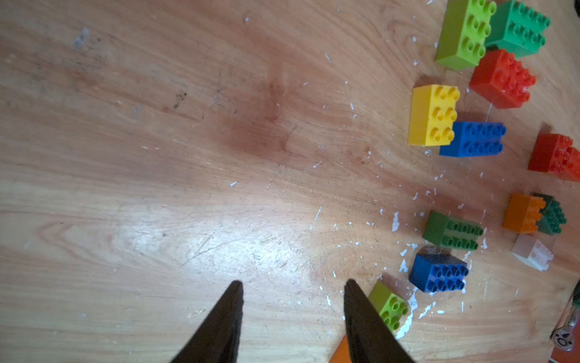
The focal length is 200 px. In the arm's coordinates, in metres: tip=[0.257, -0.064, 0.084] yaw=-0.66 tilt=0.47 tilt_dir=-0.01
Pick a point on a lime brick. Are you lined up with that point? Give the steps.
Lime brick: at (389, 306)
Where the gripper would land: (259, 229)
Gap right in the picture ≈ 0.124 m
Gap up in the picture ≈ -0.090 m
Picture right, in the arm's axes = (cos(yaw), sin(yaw)) = (cos(-0.66), sin(-0.66)) = (0.790, -0.613)
Picture up, in the arm's axes = (-sin(yaw), cos(yaw)) = (0.613, 0.790)
Move = gap right × picture right + gap up × picture up = 0.124 × (0.790, -0.613) + (-0.090) × (0.613, 0.790) = (0.043, -0.147) m
Target = tip + move = (0.257, -0.064) + (0.043, -0.147) = (0.300, -0.211) m
Distance to move = √(0.043² + (-0.147)²) = 0.153 m
Lined up (within 0.02 m)? 0.153 ≥ 0.02, so no
